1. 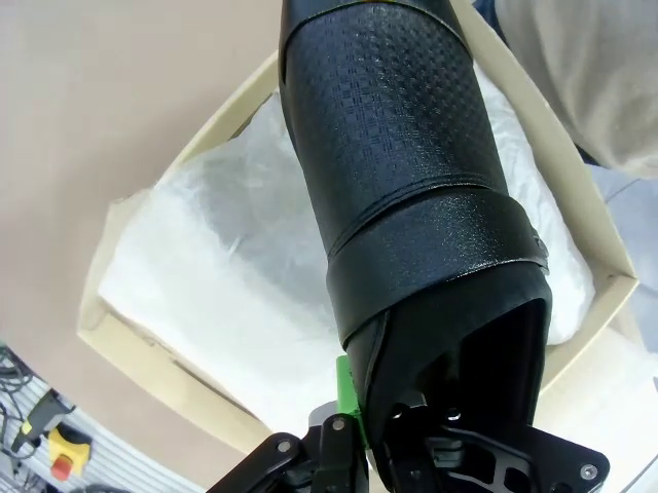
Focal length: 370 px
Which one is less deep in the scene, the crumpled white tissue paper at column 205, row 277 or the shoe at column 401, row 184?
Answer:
shoe
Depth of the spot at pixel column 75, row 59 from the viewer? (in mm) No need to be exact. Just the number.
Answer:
262
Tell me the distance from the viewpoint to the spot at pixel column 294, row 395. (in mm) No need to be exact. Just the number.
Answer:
318
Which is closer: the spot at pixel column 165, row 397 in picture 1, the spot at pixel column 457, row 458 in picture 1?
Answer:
spot at pixel column 457, row 458 in picture 1
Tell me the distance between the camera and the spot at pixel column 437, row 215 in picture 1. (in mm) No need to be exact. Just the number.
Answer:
91
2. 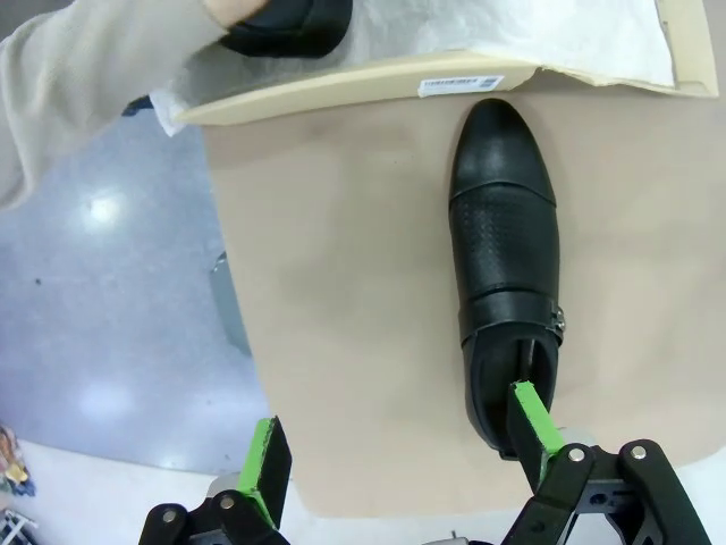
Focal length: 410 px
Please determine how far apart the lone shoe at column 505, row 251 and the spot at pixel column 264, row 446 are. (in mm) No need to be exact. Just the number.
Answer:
222
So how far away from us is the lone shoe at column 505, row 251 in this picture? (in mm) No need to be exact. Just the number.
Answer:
280
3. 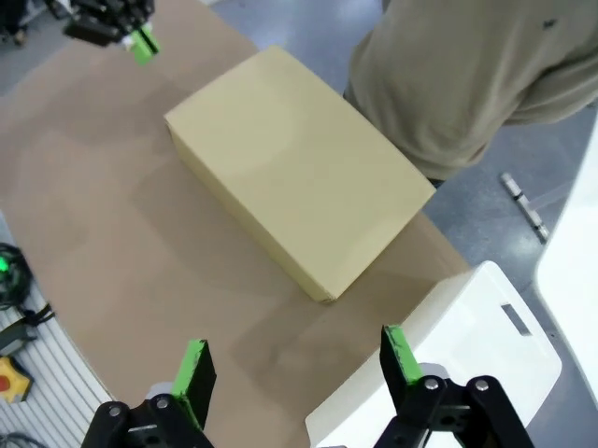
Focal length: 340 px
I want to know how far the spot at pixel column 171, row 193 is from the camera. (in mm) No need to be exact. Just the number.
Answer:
523
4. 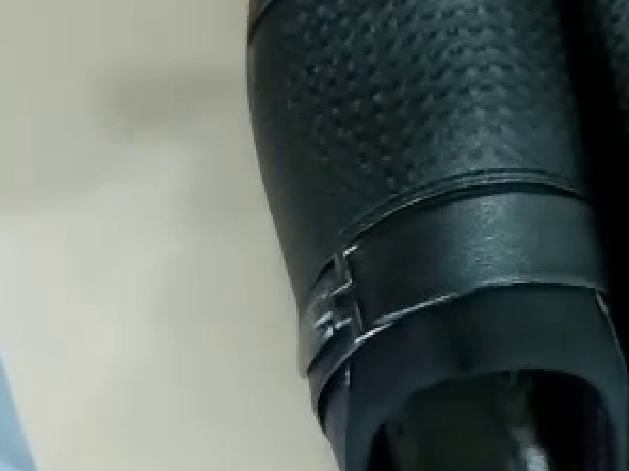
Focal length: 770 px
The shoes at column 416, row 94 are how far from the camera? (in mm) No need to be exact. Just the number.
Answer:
183
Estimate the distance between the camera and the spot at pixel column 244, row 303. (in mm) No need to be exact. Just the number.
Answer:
264
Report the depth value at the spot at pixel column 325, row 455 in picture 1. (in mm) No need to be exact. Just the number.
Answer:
90
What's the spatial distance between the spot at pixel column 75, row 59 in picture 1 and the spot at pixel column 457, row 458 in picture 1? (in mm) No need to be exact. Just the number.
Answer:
410
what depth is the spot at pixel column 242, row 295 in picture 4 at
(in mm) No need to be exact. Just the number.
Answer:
263
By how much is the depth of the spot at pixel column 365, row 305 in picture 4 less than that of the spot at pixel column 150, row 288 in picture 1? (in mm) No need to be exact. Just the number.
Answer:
106
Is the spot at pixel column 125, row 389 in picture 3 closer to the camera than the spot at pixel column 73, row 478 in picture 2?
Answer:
Yes.
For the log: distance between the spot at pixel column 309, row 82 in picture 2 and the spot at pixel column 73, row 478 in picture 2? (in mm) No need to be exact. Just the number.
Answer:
2676
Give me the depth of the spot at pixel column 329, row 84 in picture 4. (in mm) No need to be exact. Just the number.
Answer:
195
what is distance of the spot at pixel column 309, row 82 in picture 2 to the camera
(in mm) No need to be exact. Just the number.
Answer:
201
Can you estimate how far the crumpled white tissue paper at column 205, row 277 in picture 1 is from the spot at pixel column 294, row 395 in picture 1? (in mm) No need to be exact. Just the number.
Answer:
145
